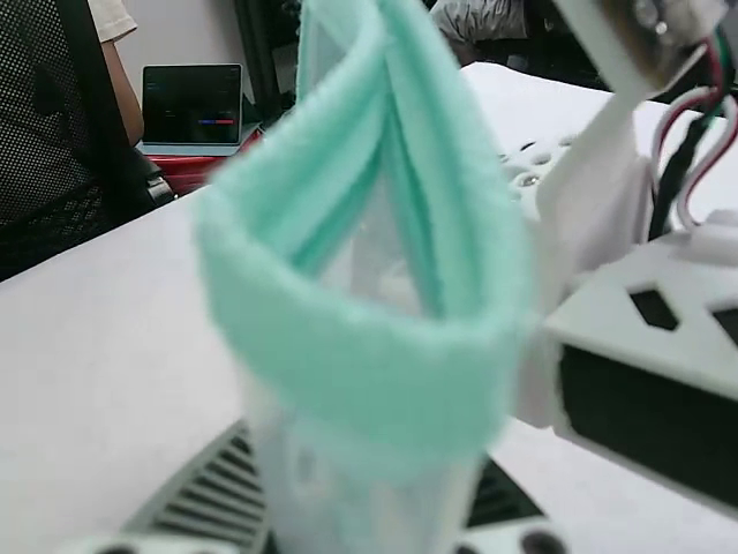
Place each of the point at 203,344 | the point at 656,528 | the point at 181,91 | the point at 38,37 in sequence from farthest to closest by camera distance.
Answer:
the point at 181,91 → the point at 38,37 → the point at 203,344 → the point at 656,528

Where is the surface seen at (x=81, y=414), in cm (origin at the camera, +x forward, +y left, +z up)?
(27.7, 15.2, -7.1)

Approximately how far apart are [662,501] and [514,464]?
0.064 meters

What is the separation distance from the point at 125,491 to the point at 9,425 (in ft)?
0.290

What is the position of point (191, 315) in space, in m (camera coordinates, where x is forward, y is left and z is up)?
(0.320, 0.109, -0.022)

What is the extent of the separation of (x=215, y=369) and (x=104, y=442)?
2.48 inches

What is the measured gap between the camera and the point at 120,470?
25.0cm

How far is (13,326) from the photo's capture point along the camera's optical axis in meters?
0.334

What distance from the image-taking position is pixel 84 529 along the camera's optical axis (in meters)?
0.231

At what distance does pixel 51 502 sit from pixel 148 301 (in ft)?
0.423

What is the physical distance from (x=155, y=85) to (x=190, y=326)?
1.120 metres

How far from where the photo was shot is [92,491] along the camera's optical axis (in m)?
0.244

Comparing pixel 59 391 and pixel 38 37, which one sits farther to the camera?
pixel 38 37

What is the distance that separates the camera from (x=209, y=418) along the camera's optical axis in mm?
265

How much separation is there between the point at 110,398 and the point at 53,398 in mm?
34

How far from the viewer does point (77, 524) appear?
9.16 inches

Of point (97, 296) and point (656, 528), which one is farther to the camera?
point (97, 296)

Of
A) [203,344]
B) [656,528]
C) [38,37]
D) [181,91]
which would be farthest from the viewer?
[181,91]

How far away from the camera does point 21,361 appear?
31.0cm

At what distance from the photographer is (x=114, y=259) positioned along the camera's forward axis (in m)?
0.372

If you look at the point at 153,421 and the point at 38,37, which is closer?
the point at 153,421

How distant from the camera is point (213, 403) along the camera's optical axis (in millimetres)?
271

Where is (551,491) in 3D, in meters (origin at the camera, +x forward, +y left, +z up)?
(0.234, -0.082, -0.094)
